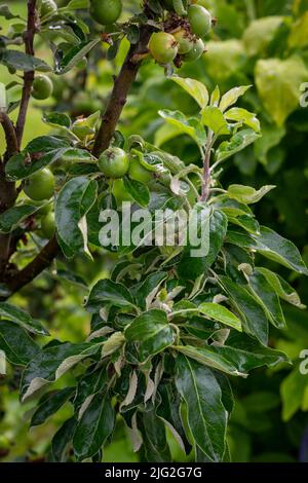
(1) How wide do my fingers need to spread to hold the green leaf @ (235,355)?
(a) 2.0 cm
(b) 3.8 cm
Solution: (b)
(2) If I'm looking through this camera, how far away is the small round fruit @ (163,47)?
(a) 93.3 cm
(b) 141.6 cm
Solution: (a)
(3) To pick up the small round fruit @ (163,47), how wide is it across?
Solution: 2.7 cm
